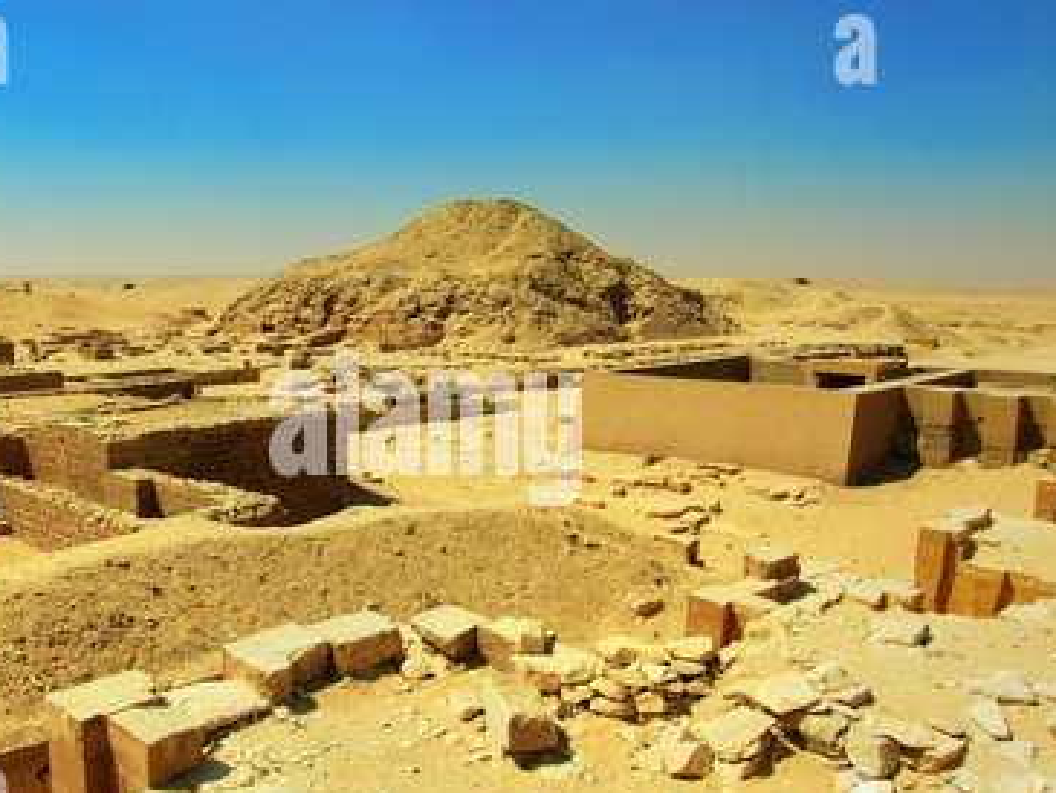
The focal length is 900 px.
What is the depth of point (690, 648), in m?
5.566
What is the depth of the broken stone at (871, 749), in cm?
436.7
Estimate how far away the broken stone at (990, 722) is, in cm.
464.1
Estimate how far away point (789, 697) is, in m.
4.820
